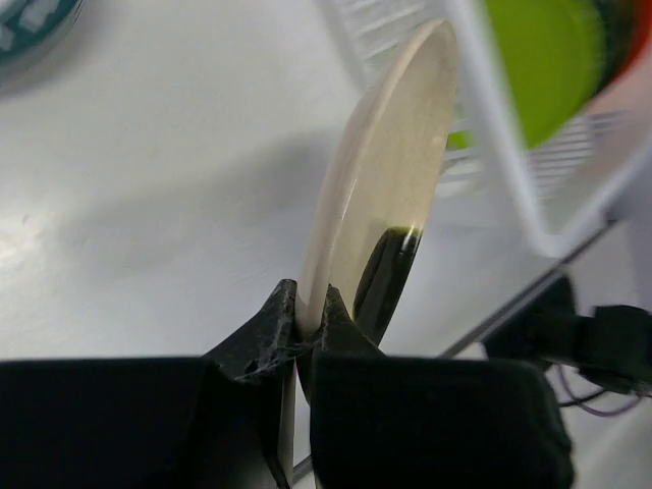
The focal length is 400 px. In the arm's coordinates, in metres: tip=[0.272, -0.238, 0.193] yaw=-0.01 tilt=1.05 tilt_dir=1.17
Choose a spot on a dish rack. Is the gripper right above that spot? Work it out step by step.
Dish rack: pixel (555, 188)
Spot straight below the gripper: (189, 280)
Offset right in the image ≈ 0.272 m
Offset up in the image ≈ 0.078 m
Image right, in the arm's axes = (cos(yaw), sin(yaw)) = (cos(-0.01), sin(-0.01)) = (1.000, -0.010)
Image up, in the arm's axes = (-sin(yaw), cos(yaw)) = (0.010, 1.000)
Move = offset right × image right + offset up × image up = 0.272 × (1.000, -0.010) + 0.078 × (0.010, 1.000) = (0.273, 0.075) m
Target = tip + move = (0.272, -0.238) + (0.273, 0.075) = (0.545, -0.163) m
Length of the move = √(0.273² + 0.075²) = 0.283 m
Lined up (within 0.02 m)? 0.283 ≥ 0.02, so no
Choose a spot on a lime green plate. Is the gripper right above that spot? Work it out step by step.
Lime green plate: pixel (551, 40)
Spot straight below the gripper: (189, 280)
Offset right in the image ≈ 0.216 m
Offset up in the image ≈ 0.178 m
Image right, in the arm's axes = (cos(yaw), sin(yaw)) = (cos(-0.01), sin(-0.01)) = (1.000, -0.010)
Image up, in the arm's axes = (-sin(yaw), cos(yaw)) = (0.010, 1.000)
Move = offset right × image right + offset up × image up = 0.216 × (1.000, -0.010) + 0.178 × (0.010, 1.000) = (0.218, 0.176) m
Target = tip + move = (0.272, -0.238) + (0.218, 0.176) = (0.490, -0.062) m
Length of the move = √(0.218² + 0.176²) = 0.280 m
Lined up (within 0.02 m)? 0.280 ≥ 0.02, so no
